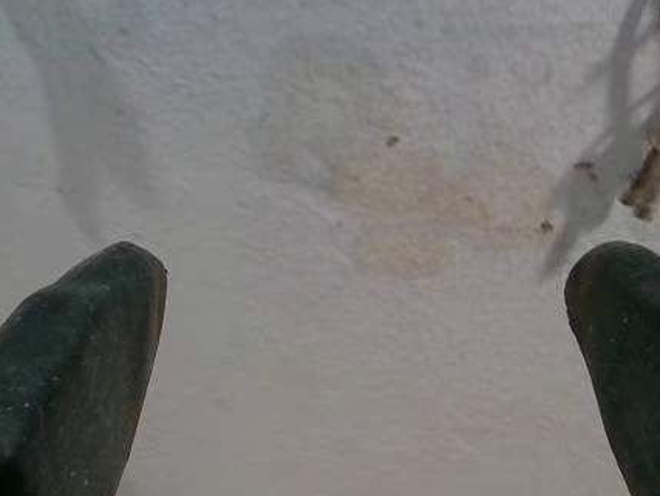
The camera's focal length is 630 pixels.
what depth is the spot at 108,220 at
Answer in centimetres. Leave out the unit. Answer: 22.5
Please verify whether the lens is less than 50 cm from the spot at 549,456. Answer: yes
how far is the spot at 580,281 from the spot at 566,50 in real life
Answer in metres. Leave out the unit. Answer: 0.104
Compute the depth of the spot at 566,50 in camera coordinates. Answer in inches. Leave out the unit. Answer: 7.1
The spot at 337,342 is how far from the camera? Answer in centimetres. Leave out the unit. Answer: 25.3
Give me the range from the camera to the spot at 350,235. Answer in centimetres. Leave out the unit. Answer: 22.4
